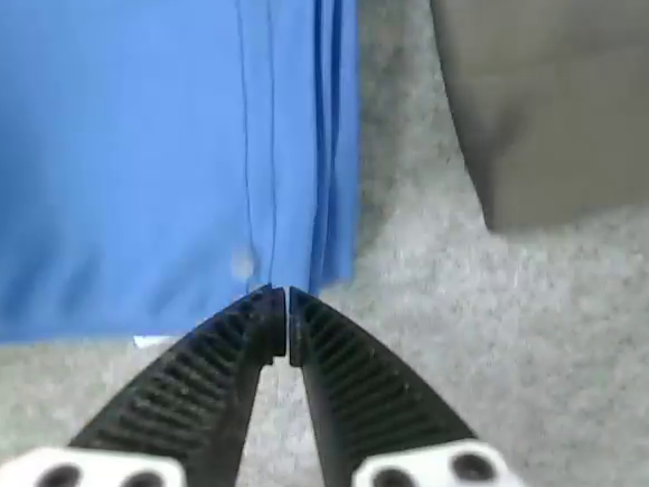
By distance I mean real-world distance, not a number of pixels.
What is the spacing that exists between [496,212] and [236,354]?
77 mm

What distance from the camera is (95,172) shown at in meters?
0.152

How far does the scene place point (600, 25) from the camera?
5.00 inches

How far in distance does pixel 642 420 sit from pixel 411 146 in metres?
0.133

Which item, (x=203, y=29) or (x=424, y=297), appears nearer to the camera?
(x=203, y=29)

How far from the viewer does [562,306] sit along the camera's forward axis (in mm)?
171

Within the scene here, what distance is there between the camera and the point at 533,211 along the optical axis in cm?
13.5

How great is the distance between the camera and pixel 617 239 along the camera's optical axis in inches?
6.37

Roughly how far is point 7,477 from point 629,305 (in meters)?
0.176

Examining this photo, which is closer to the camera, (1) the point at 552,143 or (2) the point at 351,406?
(2) the point at 351,406

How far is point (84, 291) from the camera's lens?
160 millimetres

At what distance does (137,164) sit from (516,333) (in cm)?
13.4

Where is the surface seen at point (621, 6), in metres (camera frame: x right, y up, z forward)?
(0.074, 0.059, 0.127)

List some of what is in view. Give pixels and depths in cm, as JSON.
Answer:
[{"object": "blue shirt", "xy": [110, 140], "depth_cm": 14.9}, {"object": "dark shirt", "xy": [567, 84], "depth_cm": 12.9}]

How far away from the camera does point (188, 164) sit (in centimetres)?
14.7

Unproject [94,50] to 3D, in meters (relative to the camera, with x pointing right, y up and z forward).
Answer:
(-0.063, 0.053, 0.139)

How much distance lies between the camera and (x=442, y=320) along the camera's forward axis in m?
0.174

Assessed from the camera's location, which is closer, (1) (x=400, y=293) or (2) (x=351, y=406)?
(2) (x=351, y=406)
